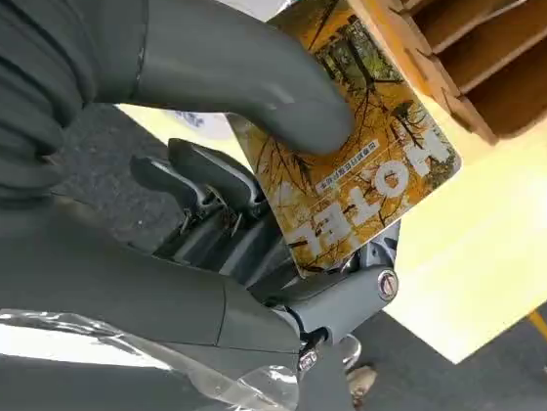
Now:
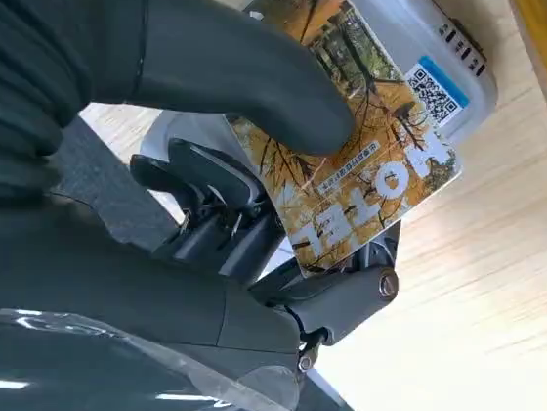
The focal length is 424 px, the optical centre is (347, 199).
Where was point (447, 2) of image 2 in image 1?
out of view
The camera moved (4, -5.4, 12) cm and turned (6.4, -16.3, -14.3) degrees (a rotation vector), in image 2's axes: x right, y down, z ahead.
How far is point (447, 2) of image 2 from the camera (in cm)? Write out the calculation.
In image 1: out of view, so can't triangulate
Depth by eye ~ 16.0 cm
